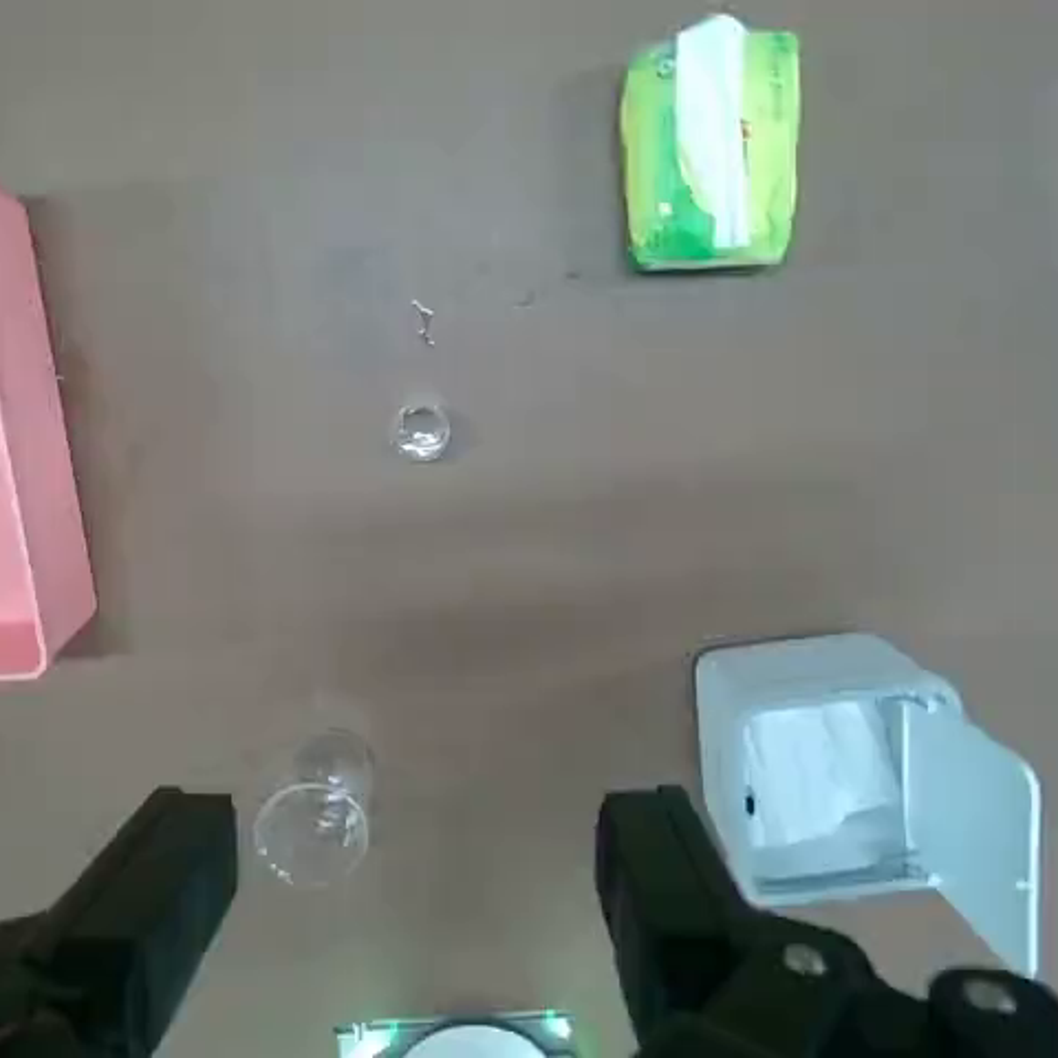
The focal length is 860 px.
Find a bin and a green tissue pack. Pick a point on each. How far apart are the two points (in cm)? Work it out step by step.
Bin: at (818, 774), depth ≈ 62.0 cm
Green tissue pack: at (708, 148), depth ≈ 51.6 cm
Difference across the image ≈ 42.4 cm
Depth difference = 62.0 − 51.6 = 10.4 cm
Distance = √(difference across the image² + depth difference²) = √(42.4² + 10.4²) = 43.7 cm
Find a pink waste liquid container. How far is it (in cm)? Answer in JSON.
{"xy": [34, 422], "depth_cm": 55.7}
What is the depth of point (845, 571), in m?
0.64
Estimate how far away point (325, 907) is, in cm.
70.3
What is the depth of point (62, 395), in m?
0.61
